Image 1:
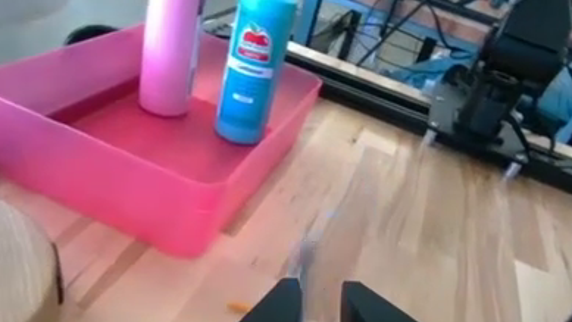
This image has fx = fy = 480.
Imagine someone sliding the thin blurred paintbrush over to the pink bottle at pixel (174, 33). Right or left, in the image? left
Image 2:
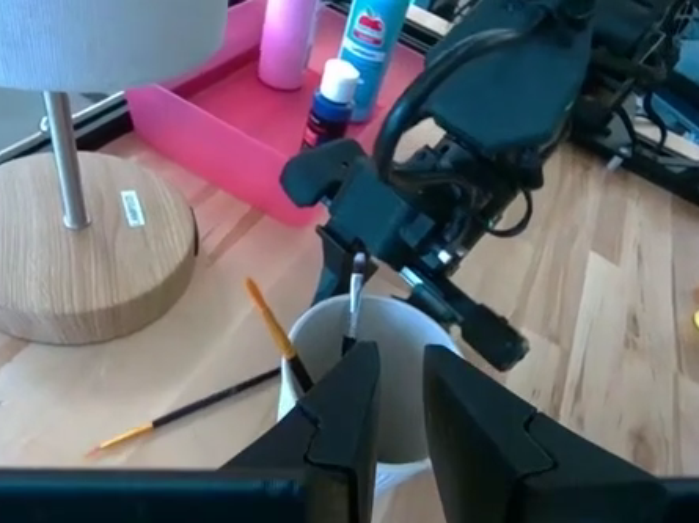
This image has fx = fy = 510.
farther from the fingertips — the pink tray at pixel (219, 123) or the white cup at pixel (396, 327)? the pink tray
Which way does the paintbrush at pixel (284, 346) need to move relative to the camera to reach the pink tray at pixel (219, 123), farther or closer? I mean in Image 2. farther
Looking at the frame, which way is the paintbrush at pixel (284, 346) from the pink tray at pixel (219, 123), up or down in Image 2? down
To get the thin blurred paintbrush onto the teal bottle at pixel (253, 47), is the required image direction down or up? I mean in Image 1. up
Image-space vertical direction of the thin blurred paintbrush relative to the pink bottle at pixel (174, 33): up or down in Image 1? down
